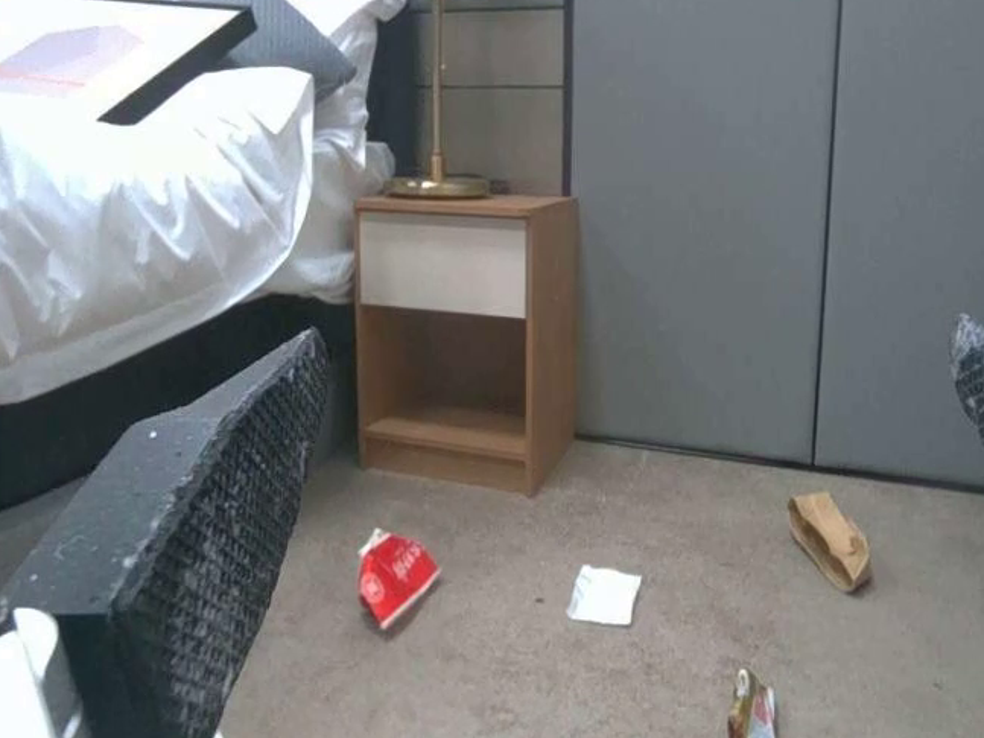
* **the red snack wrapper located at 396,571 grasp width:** 11.0 centimeters.
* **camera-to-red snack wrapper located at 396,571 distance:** 100.2 centimeters.
